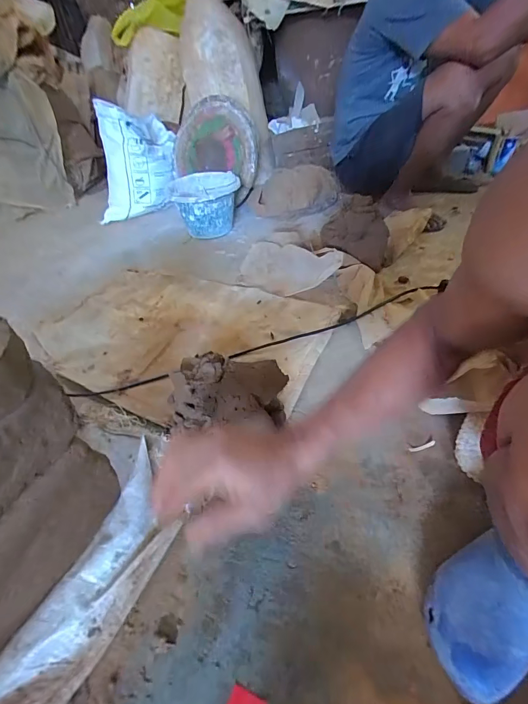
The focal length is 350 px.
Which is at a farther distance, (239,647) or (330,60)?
(330,60)

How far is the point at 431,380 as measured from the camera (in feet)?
1.263

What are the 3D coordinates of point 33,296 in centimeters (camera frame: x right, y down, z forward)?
(-71.1, -17.2, 107.8)

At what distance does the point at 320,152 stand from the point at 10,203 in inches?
54.33

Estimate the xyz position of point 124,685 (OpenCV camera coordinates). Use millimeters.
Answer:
(-162, 389, 407)

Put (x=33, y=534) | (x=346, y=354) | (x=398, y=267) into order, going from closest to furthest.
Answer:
1. (x=33, y=534)
2. (x=346, y=354)
3. (x=398, y=267)

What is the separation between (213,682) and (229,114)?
146.9 cm

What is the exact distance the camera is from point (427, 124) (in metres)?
0.879

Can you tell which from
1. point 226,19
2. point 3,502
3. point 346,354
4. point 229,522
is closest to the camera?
point 229,522

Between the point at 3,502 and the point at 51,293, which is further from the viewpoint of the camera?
the point at 51,293

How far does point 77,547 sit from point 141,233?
3.547 feet

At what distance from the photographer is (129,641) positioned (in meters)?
0.437

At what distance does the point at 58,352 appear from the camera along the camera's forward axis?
835 millimetres

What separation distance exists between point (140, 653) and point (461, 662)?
1.197 feet

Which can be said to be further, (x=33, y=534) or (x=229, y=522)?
(x=33, y=534)

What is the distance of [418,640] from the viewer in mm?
414

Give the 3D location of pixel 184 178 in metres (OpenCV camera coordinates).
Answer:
(-0.284, -0.619, 1.247)

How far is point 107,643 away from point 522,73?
2.003 meters

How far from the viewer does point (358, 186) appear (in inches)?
52.19

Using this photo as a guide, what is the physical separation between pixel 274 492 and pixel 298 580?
214 mm

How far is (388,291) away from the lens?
893 mm

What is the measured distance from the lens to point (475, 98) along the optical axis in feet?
2.819

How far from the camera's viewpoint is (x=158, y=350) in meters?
0.828
